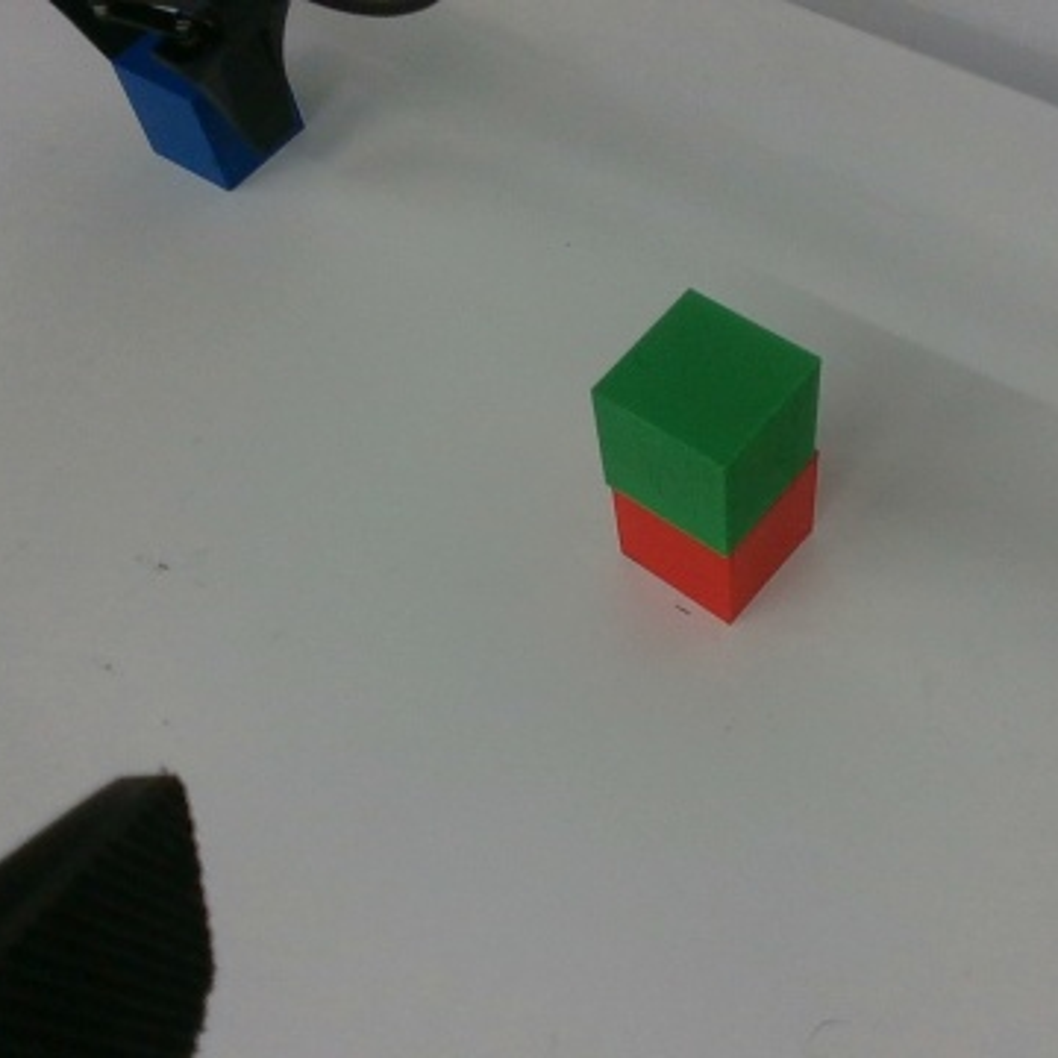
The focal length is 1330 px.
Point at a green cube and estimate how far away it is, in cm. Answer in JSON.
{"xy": [706, 401], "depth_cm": 38.8}
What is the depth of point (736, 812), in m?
0.42
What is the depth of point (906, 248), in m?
0.53
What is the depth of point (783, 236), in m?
0.54
